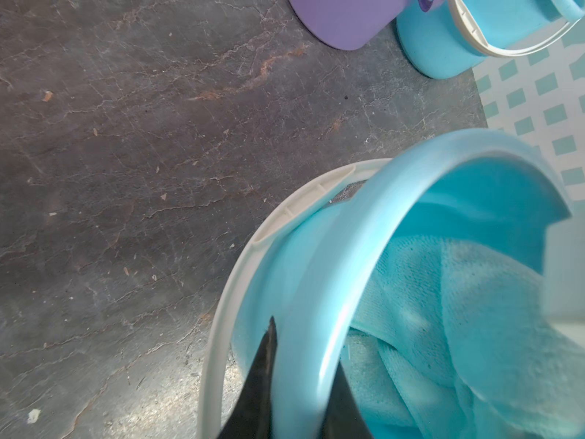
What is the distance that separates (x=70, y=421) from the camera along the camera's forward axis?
0.183 meters

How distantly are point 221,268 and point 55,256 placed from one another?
12.5 cm

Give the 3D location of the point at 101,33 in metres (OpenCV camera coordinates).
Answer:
(-0.174, -0.159, 0.221)

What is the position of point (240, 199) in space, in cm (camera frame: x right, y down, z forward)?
(-5.5, -2.0, 26.0)

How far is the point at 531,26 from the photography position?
0.322 meters

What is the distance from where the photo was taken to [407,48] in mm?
417

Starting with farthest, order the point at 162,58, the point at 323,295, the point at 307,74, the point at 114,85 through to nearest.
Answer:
the point at 307,74
the point at 162,58
the point at 114,85
the point at 323,295

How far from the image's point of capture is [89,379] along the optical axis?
190mm

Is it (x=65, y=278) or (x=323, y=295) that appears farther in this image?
(x=65, y=278)

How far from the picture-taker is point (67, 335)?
18.7 cm

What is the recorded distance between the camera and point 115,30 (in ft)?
0.741

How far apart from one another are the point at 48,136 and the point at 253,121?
177 mm

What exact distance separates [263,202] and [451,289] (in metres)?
0.189

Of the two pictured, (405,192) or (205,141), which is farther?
(205,141)

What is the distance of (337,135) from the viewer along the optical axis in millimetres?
332

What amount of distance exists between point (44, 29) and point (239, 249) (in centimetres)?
23.9

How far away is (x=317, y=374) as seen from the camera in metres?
0.062

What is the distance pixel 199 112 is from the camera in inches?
9.90

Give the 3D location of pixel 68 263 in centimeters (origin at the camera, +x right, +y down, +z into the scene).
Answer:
(-17.4, 3.2, 19.2)

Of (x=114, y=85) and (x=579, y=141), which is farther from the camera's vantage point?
(x=579, y=141)

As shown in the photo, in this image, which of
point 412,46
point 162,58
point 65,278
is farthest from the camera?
point 412,46

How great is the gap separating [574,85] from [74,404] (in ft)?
2.784

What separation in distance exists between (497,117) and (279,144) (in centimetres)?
58.7
